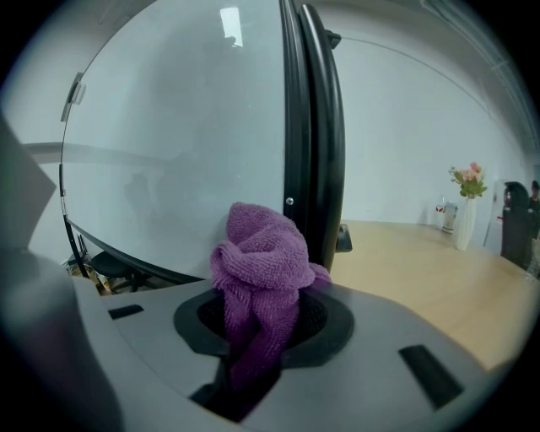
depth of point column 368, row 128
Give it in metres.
0.523 m

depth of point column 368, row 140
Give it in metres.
0.540 m

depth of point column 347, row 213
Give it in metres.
0.638 m

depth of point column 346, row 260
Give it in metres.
0.367 m

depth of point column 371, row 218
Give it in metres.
0.609 m

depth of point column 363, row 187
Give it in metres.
0.594 m

